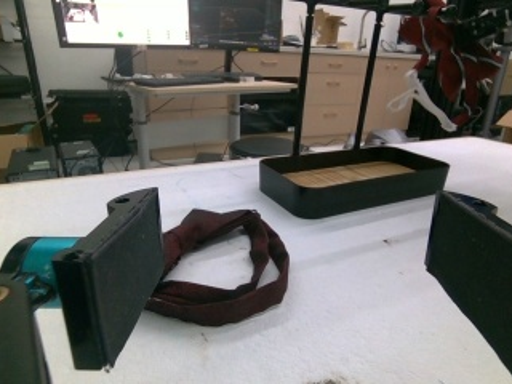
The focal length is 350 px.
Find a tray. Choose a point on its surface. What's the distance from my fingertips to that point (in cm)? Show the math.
Where the fingertips would meet: pixel (290, 215), depth ≈ 11.4 cm
Tray: pixel (375, 184), depth ≈ 32.9 cm
Ahead = object depth - fingertip depth = 32.9 - 11.4 = 21.5 cm
Right of the fingertips ≈ 9.9 cm
Down from the fingertips ≈ -1.4 cm
Distance = √(ahead² + right² + down²) = √(21.5² + 9.9² + (-1.4)²) = 23.7 cm
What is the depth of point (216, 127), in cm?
209.0
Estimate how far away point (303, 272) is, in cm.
23.4
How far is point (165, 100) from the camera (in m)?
2.490
